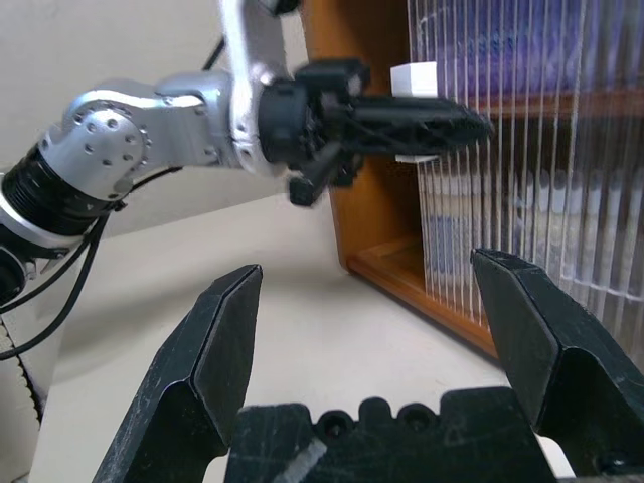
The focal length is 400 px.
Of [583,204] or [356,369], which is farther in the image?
[356,369]

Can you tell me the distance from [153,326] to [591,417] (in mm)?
310

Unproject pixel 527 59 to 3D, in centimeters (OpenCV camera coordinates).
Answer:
(9.4, -8.2, 17.6)

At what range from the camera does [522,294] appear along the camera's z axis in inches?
3.08

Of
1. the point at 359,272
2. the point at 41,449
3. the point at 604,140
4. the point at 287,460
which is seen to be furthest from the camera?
the point at 359,272

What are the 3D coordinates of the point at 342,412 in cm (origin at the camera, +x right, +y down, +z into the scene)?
(0.4, 2.7, 6.3)

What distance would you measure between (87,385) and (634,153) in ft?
1.03

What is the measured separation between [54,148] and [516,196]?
0.830 ft

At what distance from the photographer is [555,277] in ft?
0.61

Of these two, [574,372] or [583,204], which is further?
[583,204]

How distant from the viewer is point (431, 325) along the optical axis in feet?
0.94

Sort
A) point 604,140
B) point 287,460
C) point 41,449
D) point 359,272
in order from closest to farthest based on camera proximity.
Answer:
1. point 287,460
2. point 604,140
3. point 41,449
4. point 359,272

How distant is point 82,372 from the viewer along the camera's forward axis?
0.26 metres

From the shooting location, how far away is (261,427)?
0.199 feet

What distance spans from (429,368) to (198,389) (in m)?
0.20

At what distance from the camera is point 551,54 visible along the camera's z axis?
165mm

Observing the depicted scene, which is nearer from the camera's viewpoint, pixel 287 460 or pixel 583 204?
pixel 287 460

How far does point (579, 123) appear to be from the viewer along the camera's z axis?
0.16m

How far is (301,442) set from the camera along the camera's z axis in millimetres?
59

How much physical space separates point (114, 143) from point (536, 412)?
22.9 cm

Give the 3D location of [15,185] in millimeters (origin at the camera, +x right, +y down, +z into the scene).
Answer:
(-185, -34, 236)

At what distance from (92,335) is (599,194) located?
0.34 m

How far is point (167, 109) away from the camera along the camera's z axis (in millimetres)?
214
